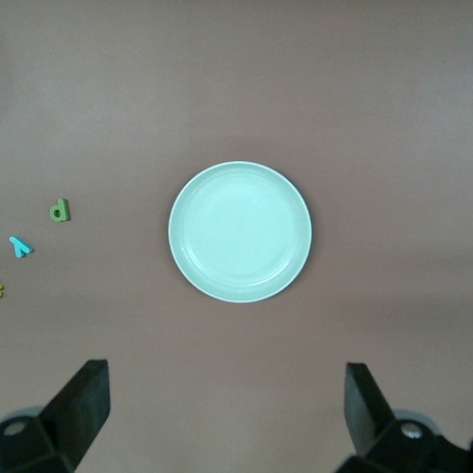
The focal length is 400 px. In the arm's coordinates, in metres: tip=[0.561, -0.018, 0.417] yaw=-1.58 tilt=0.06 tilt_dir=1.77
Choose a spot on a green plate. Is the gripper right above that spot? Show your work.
Green plate: at (241, 232)
Spot straight below the gripper: (262, 230)
Error right in the picture ~ -0.030 m
Error up in the picture ~ -0.003 m
Picture right, in the arm's axes = (cos(yaw), sin(yaw)) = (cos(-1.58), sin(-1.58)) = (-0.009, -1.000)
Picture up, in the arm's axes = (-sin(yaw), cos(yaw)) = (1.000, -0.009)
Move = error right * picture right + error up * picture up = -0.030 * (-0.009, -1.000) + (-0.003) * (1.000, -0.009) = (-0.003, 0.030) m
Goal = tip + move = (0.561, -0.018) + (-0.003, 0.030) = (0.558, 0.012) m
Length of the move = sqrt((-0.003)**2 + 0.030**2) = 0.030 m
Lined up (within 0.02 m)? 0.030 >= 0.02, so no
